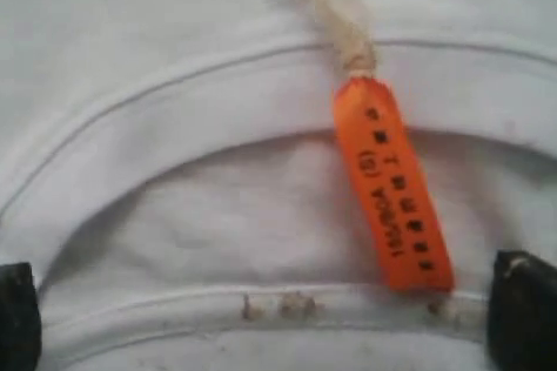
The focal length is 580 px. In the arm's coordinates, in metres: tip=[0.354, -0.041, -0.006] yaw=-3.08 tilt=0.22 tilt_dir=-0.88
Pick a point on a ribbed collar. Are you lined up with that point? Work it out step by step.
Ribbed collar: pixel (235, 349)
Going straight down, the gripper lands at: (266, 292)
Error right in the picture ≈ -0.006 m
Error up in the picture ≈ -0.014 m
Picture right, in the arm's axes = (cos(yaw), sin(yaw)) = (cos(-3.08), sin(-3.08)) = (-0.998, -0.062)
Picture up, in the arm's axes = (-sin(yaw), cos(yaw)) = (0.062, -0.998)
Move = error right × picture right + error up × picture up = -0.006 × (-0.998, -0.062) + (-0.014) × (0.062, -0.998) = (0.005, 0.014) m
New position = tip + move = (0.354, -0.041) + (0.005, 0.014) = (0.359, -0.027) m
Length of the move = √(0.005² + 0.014²) = 0.015 m
Lined up (within 0.02 m)? 0.015 < 0.02, so yes
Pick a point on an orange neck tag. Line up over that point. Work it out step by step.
Orange neck tag: pixel (391, 184)
Going straight down, the gripper lands at: (266, 292)
Error right in the picture ≈ 0.025 m
Error up in the picture ≈ 0.026 m
Picture right, in the arm's axes = (cos(yaw), sin(yaw)) = (cos(-3.08), sin(-3.08)) = (-0.998, -0.062)
Picture up, in the arm's axes = (-sin(yaw), cos(yaw)) = (0.062, -0.998)
Move = error right × picture right + error up × picture up = 0.025 × (-0.998, -0.062) + 0.026 × (0.062, -0.998) = (-0.023, -0.027) m
New position = tip + move = (0.354, -0.041) + (-0.023, -0.027) = (0.331, -0.068) m
Length of the move = √((-0.023)² + (-0.027)²) = 0.035 m
Lined up before the move (within 0.02 m)? 0.035 ≥ 0.02, so no
